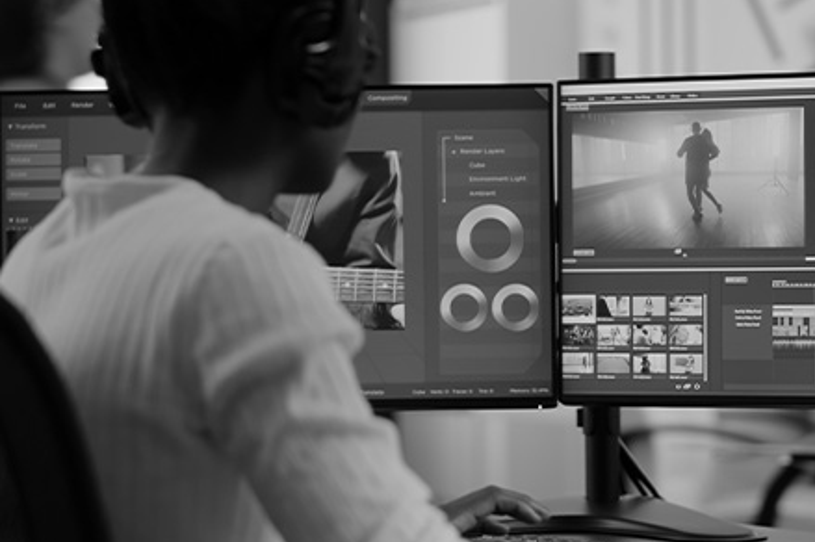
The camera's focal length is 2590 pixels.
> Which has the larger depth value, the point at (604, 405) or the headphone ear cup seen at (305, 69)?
The point at (604, 405)
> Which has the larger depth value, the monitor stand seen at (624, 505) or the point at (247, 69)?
The monitor stand seen at (624, 505)
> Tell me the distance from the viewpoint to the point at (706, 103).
Roughly 2.50m
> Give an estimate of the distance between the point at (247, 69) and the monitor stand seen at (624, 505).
Roughly 0.92m
